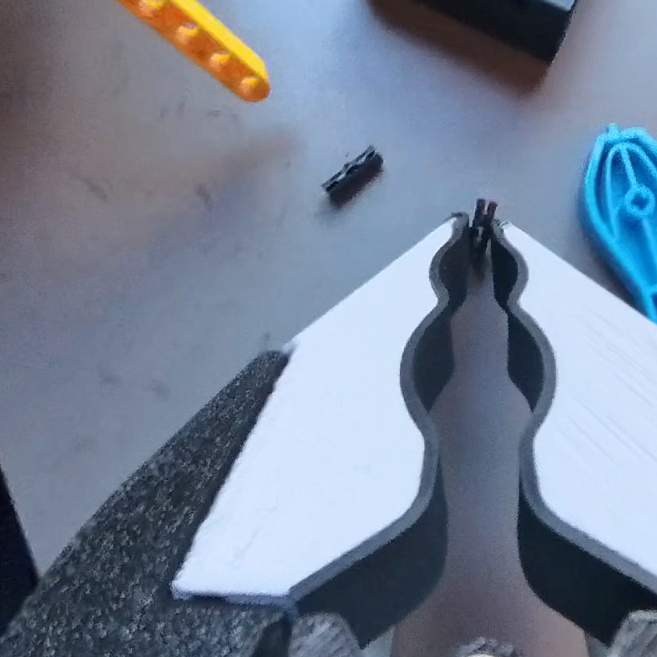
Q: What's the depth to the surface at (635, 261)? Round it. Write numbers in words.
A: Fourteen centimetres.
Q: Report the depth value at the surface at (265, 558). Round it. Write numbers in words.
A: Seven centimetres.
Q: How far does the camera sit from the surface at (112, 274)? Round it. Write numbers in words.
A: Seventeen centimetres.
